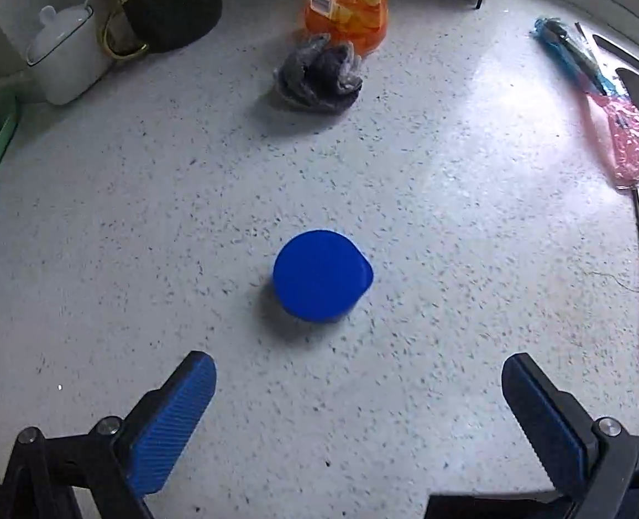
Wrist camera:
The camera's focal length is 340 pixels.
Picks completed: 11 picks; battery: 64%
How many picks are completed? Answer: 11 picks have been completed.
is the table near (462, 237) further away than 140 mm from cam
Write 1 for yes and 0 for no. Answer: 1
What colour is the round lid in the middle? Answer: Bright blue.
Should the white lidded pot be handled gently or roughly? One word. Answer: Gently
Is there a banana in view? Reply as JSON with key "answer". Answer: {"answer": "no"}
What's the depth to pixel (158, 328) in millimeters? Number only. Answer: 189
